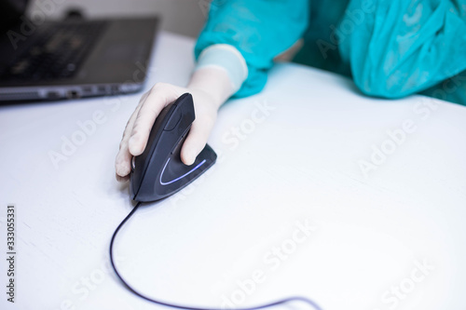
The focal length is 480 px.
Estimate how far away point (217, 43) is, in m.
0.592
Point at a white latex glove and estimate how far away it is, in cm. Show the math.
Position in the image: (164, 95)
Opposite edges: (115, 163), (229, 78)
Span in pixels = √((229 - 115)² + (163 - 78)²) = 142 px
Physical span ≈ 13.7 cm
Distance = focal length × physical span / span in pixels = 480 × 13.7 / 142 = 46.3 cm
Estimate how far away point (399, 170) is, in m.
0.451
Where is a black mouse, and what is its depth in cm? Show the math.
Position in the image: (166, 155)
Opposite edges: (148, 200), (192, 97)
Span in pixels = √((192 - 148)² + (200 - 97)²) = 112 px
Physical span ≈ 9.9 cm
Distance = focal length × physical span / span in pixels = 480 × 9.9 / 112 = 42.4 cm
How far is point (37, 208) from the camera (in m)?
0.432
